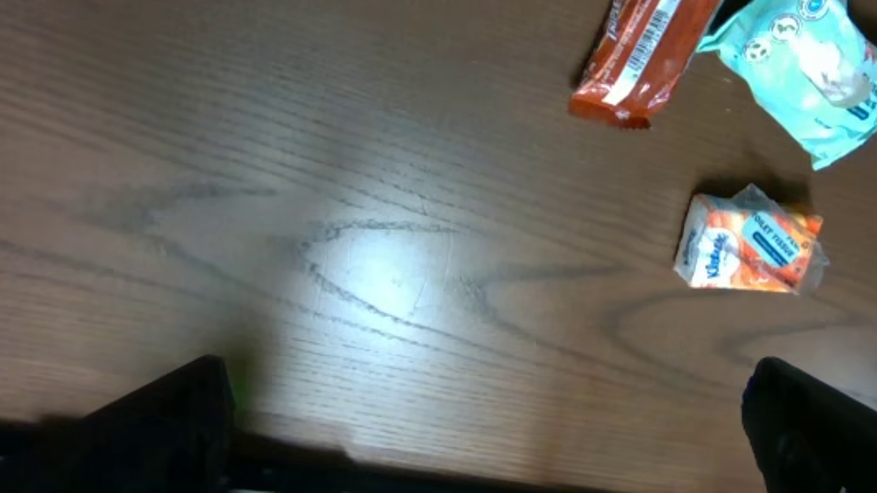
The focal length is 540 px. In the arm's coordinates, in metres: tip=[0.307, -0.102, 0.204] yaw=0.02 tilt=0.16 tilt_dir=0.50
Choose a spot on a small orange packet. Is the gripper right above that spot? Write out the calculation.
Small orange packet: at (749, 248)
Where the gripper would land: (429, 114)
Gap right in the image ~ 0.184 m
Gap up in the image ~ -0.076 m
Image right, in the arm's axes = (cos(yaw), sin(yaw)) = (cos(0.02), sin(0.02)) = (1.000, 0.020)
Image up, in the arm's axes = (-sin(yaw), cos(yaw)) = (-0.020, 1.000)
Move = gap right * image right + gap up * image up = 0.184 * (1.000, 0.020) + (-0.076) * (-0.020, 1.000) = (0.186, -0.072) m
New position = tip + move = (0.307, -0.102) + (0.186, -0.072) = (0.493, -0.174) m
Length of the move = sqrt(0.186**2 + (-0.072)**2) = 0.199 m
Lined up (within 0.02 m)? 0.199 >= 0.02, so no
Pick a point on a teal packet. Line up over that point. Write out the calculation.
Teal packet: at (833, 86)
Where the gripper would land: (429, 114)
Gap right in the image ~ 0.202 m
Gap up in the image ~ 0.021 m
Image right, in the arm's axes = (cos(yaw), sin(yaw)) = (cos(0.02), sin(0.02)) = (1.000, 0.020)
Image up, in the arm's axes = (-sin(yaw), cos(yaw)) = (-0.020, 1.000)
Move = gap right * image right + gap up * image up = 0.202 * (1.000, 0.020) + 0.021 * (-0.020, 1.000) = (0.202, 0.025) m
New position = tip + move = (0.307, -0.102) + (0.202, 0.025) = (0.509, -0.077) m
Length of the move = sqrt(0.202**2 + 0.025**2) = 0.204 m
Already lined up (within 0.02 m)? 0.204 >= 0.02, so no
